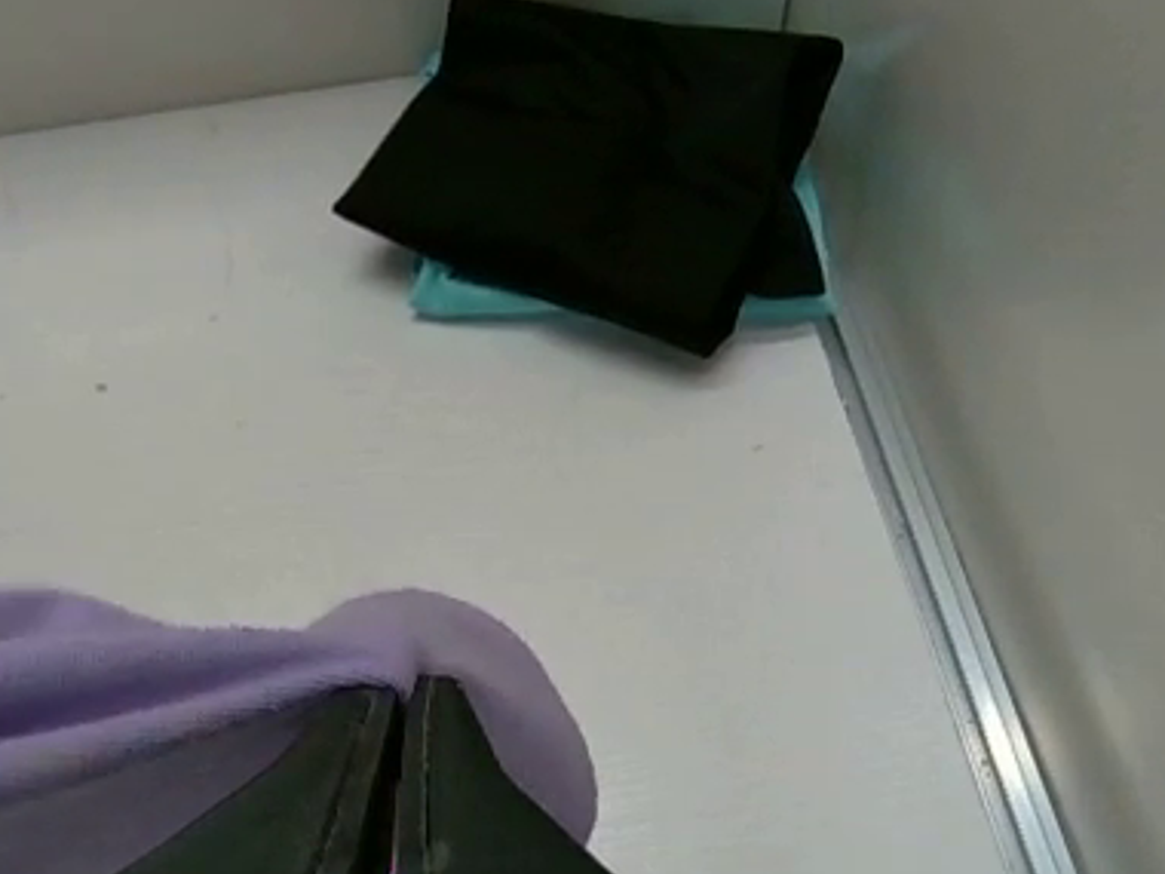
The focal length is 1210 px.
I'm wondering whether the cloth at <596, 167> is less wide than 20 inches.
yes

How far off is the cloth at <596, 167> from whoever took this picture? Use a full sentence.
Along the camera's viewing axis, the cloth at <596, 167> is 24.3 inches out.

